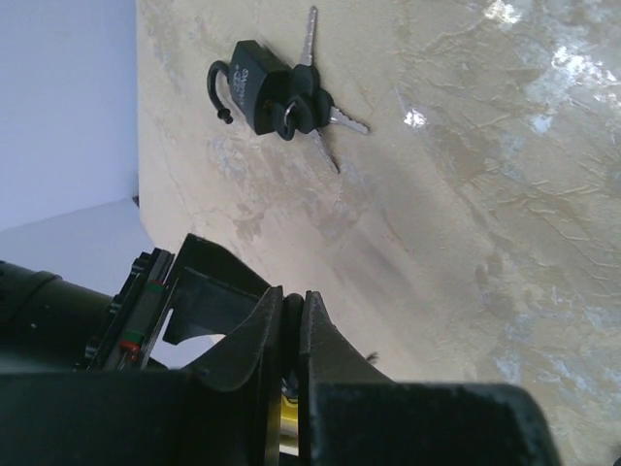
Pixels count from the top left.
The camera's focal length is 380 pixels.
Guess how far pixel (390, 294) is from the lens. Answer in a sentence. It's 0.284 m away.
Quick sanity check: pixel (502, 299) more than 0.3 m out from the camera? No.
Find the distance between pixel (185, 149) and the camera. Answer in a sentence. It's 0.471 m away.
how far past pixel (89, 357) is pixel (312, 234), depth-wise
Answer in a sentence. I'd say 0.181 m.
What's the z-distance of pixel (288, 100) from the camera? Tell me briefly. 0.270 m, roughly.
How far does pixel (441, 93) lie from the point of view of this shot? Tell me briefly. Approximately 0.204 m.
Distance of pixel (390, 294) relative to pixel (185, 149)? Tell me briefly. Approximately 0.326 m.
